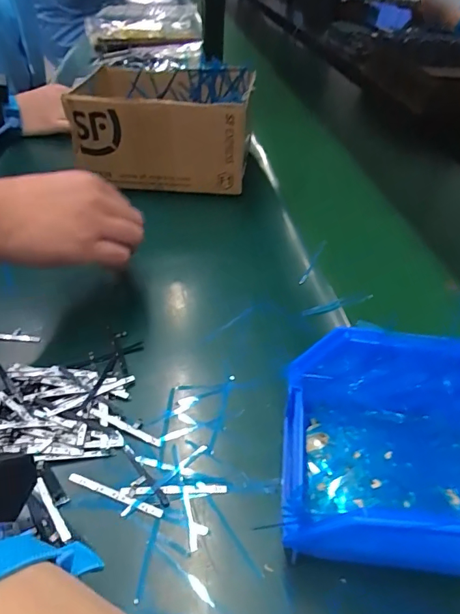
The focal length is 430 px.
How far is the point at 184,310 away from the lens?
1.152ft

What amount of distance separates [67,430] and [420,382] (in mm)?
216

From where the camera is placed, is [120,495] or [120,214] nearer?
[120,495]

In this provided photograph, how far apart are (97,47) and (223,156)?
82.1cm

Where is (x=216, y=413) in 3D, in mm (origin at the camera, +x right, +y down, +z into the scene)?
(-9, 71, 284)

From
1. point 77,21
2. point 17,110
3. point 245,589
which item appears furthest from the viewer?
point 77,21

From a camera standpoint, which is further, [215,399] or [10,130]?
[10,130]

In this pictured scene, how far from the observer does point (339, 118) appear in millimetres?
1107

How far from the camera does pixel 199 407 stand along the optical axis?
286mm

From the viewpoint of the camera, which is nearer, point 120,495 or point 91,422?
point 120,495

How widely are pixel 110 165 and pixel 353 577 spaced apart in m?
0.463

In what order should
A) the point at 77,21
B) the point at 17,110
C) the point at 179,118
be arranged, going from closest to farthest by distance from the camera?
the point at 179,118, the point at 17,110, the point at 77,21

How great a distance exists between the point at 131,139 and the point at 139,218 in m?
0.178

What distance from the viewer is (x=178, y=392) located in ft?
0.970

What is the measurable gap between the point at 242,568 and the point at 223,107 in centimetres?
41.4

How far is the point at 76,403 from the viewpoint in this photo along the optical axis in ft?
0.924

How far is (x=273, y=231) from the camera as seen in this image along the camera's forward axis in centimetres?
45.3

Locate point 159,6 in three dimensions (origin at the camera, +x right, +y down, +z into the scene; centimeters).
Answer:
(-33.2, -141.3, 200.6)

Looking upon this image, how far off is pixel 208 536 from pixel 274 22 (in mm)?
2750

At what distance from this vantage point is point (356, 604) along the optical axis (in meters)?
0.204

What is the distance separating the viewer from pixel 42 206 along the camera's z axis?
292 mm

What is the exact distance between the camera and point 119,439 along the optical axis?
10.49 inches

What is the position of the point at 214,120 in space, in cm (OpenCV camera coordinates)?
(-1.6, -19.8, 45.4)
